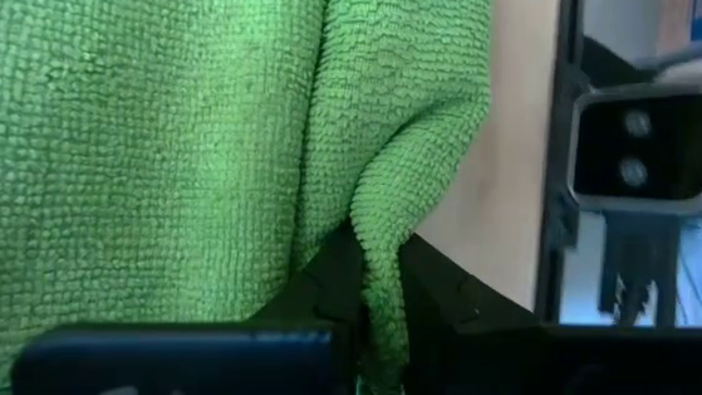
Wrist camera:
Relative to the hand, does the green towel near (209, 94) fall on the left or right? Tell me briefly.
Left for the green towel.
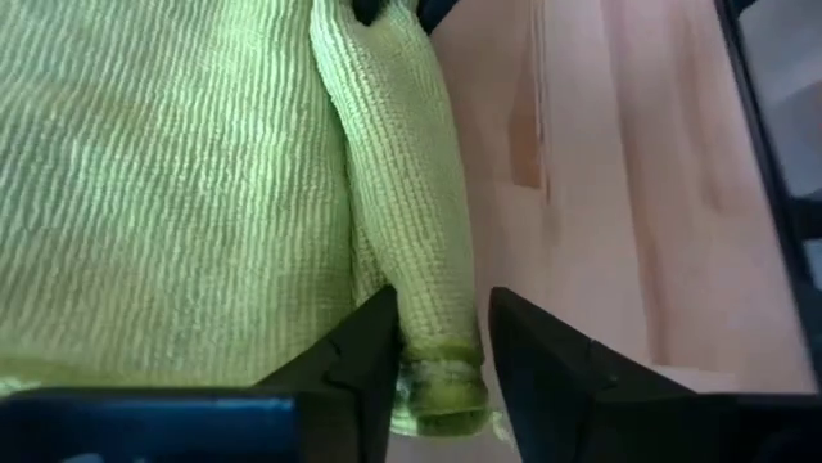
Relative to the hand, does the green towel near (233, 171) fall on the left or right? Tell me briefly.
Left for the green towel.
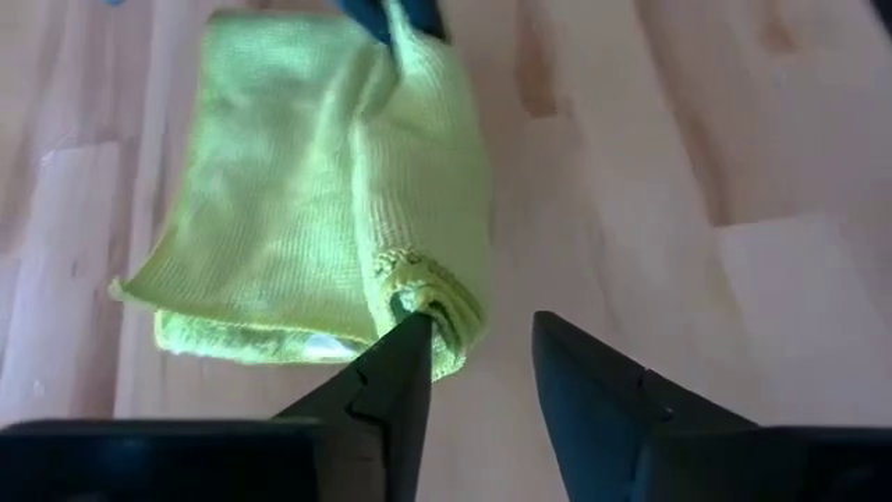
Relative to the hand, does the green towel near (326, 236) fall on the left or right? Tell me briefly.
Left for the green towel.
